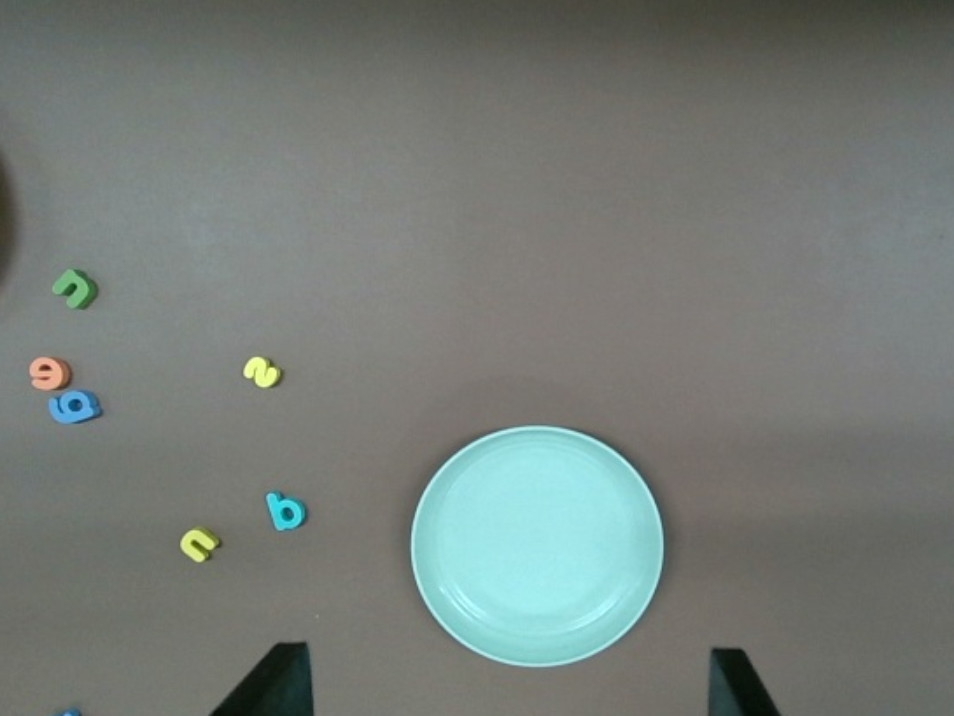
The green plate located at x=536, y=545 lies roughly 15 inches from the fingertips.
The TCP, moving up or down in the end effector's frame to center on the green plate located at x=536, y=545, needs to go 4 inches down.
